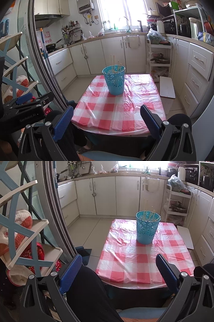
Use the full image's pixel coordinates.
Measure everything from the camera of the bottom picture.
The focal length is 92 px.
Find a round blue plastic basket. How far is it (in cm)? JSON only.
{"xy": [147, 228], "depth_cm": 46.5}
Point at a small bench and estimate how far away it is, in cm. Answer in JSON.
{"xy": [149, 263], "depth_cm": 43.0}
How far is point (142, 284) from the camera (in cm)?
33.8
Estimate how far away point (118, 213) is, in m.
1.59
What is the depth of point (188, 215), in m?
1.13
